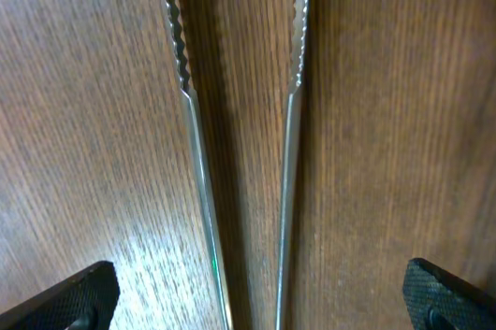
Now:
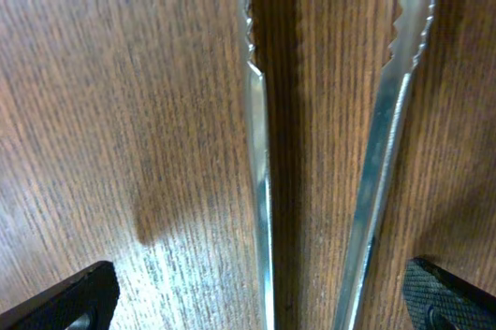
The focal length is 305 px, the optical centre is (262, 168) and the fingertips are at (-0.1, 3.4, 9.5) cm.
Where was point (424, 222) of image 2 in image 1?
[335, 202]
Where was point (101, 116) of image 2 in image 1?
[78, 130]
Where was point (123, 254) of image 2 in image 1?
[101, 240]
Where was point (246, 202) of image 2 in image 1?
[195, 195]
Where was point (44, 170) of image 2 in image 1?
[33, 174]
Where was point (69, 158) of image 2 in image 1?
[54, 164]
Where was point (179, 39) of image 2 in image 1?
[134, 70]
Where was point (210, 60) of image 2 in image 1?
[158, 85]
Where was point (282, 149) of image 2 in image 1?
[219, 151]
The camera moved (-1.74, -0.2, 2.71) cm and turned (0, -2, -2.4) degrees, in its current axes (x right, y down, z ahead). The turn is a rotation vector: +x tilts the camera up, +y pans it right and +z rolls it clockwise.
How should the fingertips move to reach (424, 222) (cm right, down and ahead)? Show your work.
In image 1: (335, 202)
Lens distortion: small
Corrected for the turn = (335, 202) rotated by (0, 2, 2.4) degrees = (345, 206)
Parallax in x = 345 − 424 = -79 px
Pixels from centre = 345 − 262 = 83 px
Depth = (focal length × move right − pixels from centre × move ahead) / parallax = (305 × (-1.74) − 83 × 2.71) / (-79) = (-530.7 − 224.93) / (-79) = -755.63 / (-79) = 9.6 cm
Right of the camera = (x − centre x) × depth / focal length = (424 − 262) × 9.6 / 305 = 5.1 cm
Down from the camera = (y − centre y) × depth / focal length = (222 − 168) × 9.6 / 305 = 1.7 cm
From the fingertips = (right, down, depth) − fingertips = (5.1, 1.7, 9.6) − (-0.1, 3.4, 9.5) = (5.2, -1.7, 0.1) cm
Between the fingers? no
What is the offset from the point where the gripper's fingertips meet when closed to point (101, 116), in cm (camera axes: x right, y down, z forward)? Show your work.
In image 1: (78, 130)
Lens distortion: small
Corrected for the turn = (78, 130) rotated by (0, 2, 2.4) degrees = (94, 123)
Parallax in x = 94 − 101 = -7 px, too small to triangulate
Depth ≈ 8.9 cm
Right of the camera = (x − centre x) × depth / focal length = (101 − 262) × 8.9 / 305 = -4.7 cm
Down from the camera = (y − centre y) × depth / focal length = (116 − 168) × 8.9 / 305 = -1.5 cm
From the fingertips = (right, down, depth) − fingertips = (-4.7, -1.5, 8.9) − (-0.1, 3.4, 9.5) = (-4.6, -4.9, -0.6) cm
Between the fingers? no
